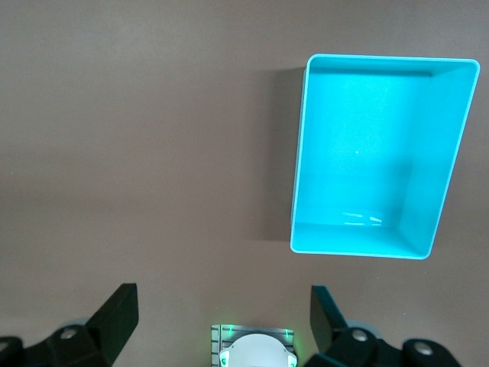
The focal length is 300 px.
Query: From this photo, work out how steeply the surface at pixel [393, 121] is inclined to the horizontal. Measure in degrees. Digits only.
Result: 1
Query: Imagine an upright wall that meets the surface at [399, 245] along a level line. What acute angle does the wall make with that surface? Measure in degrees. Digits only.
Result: 3
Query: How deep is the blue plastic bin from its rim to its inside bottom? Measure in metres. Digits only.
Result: 0.108
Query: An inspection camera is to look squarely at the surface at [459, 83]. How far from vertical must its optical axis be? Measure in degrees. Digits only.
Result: 89
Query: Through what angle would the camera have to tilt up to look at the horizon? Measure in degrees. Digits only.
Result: 72
